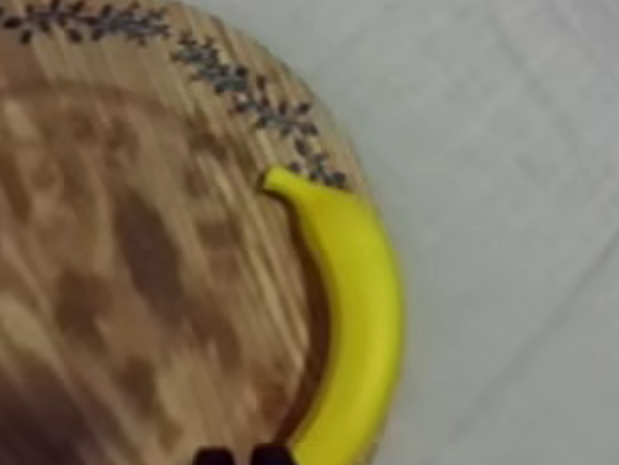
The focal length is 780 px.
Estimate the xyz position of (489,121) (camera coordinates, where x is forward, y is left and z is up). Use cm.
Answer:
(34.5, -8.2, 5.0)

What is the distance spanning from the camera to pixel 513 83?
35.1 cm

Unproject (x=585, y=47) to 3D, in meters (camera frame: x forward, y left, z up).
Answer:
(0.363, -0.139, 0.092)

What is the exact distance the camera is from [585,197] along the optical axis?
0.350 meters

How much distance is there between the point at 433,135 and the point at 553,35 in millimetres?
89

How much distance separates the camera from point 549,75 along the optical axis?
0.356 metres

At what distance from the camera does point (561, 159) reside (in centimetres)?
35.1

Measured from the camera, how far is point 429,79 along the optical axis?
34.0 cm

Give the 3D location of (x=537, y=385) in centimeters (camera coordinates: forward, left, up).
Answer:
(33.1, -10.3, -6.7)

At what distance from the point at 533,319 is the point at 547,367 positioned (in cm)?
2.3

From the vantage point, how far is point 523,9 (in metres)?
0.358

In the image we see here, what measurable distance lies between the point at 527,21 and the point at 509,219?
0.099 metres

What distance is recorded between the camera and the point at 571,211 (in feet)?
1.141

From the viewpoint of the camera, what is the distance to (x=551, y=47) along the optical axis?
358 mm

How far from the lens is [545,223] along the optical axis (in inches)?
13.53
